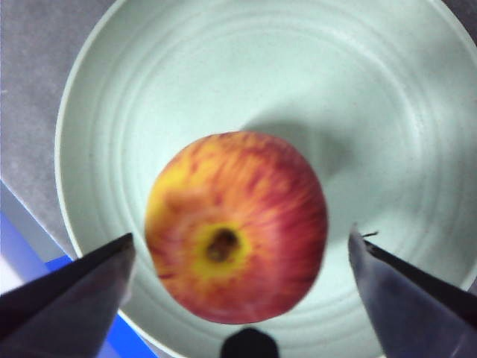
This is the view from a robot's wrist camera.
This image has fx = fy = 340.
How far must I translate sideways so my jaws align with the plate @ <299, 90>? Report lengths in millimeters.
right by 26 millimeters
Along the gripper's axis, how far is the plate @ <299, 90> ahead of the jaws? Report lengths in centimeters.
4.6 centimeters
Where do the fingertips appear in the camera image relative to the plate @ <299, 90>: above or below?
below
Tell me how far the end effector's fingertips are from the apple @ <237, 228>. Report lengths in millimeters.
26 millimeters
